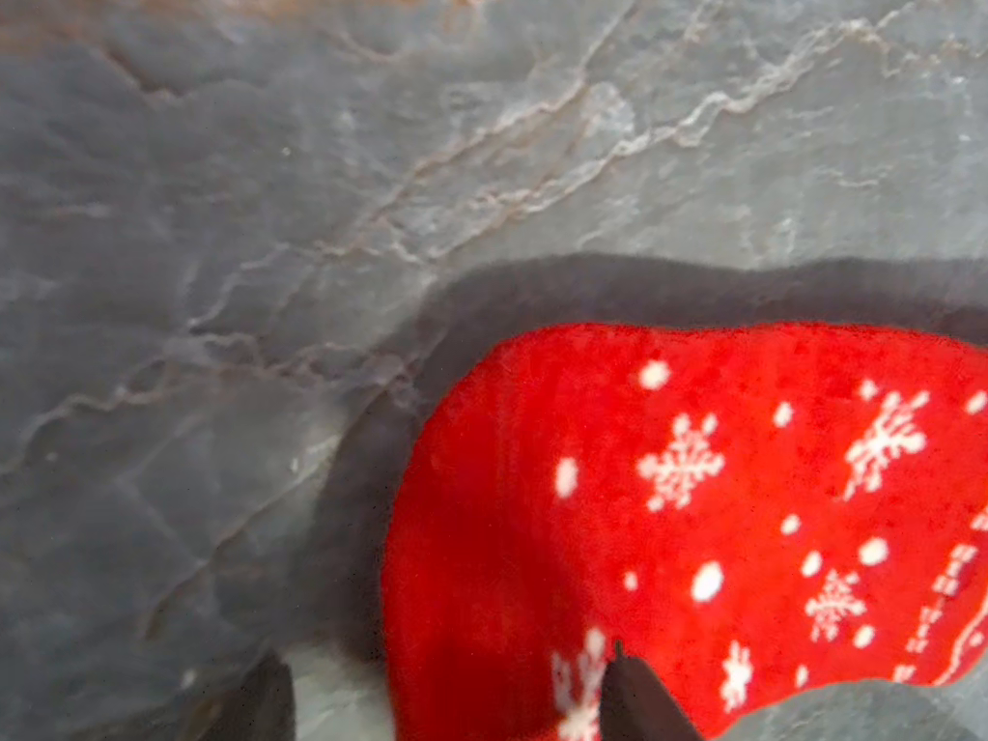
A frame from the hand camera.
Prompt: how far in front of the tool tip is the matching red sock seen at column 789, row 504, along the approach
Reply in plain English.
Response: The fingertips would draw even with the matching red sock seen at column 789, row 504 after a forward move of 3 cm.

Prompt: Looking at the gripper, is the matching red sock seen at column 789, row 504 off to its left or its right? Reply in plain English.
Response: For alignment with the matching red sock seen at column 789, row 504, the direction of travel is right.

